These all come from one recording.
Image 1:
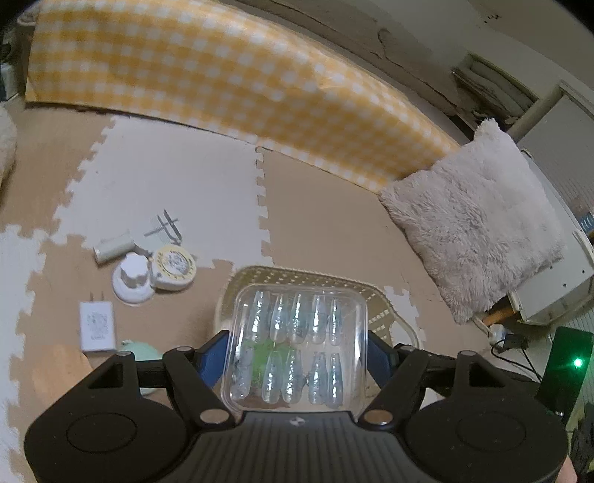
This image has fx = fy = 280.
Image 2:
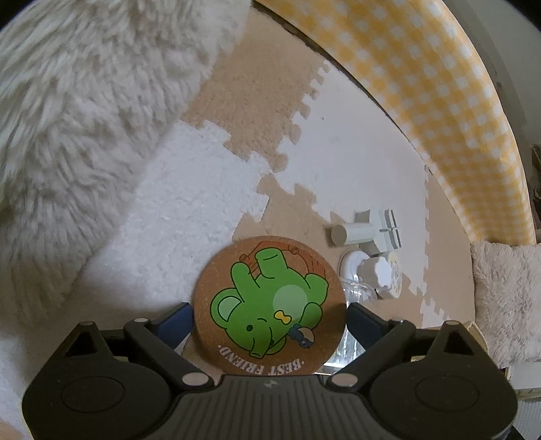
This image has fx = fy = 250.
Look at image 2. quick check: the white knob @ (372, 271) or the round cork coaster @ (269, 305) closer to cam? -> the round cork coaster
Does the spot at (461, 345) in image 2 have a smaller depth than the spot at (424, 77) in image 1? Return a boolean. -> true
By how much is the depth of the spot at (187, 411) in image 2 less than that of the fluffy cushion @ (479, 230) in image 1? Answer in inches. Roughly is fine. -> 17 inches
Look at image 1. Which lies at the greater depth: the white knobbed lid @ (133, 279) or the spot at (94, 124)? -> the spot at (94, 124)
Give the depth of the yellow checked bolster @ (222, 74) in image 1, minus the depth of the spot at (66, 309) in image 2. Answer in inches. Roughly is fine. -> 9 inches
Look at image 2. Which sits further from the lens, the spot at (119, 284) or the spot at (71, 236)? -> the spot at (119, 284)
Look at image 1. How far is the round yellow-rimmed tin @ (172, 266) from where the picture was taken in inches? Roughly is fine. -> about 10 inches
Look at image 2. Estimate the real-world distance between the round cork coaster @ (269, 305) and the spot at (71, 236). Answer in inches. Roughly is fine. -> about 4 inches
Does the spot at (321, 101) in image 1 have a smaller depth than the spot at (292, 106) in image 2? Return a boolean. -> false
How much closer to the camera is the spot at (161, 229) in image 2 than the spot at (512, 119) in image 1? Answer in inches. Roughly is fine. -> 37 inches
